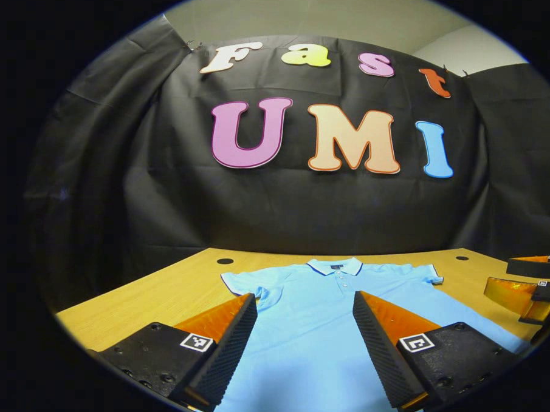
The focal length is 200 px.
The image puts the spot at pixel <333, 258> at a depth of 61.9 centimeters.
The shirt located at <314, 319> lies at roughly 26.1 centimeters from the camera.
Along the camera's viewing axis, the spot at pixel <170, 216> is 70.9 centimeters out.
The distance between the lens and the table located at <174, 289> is 36.1 centimeters.
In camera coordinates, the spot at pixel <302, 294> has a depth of 36.4 centimeters.
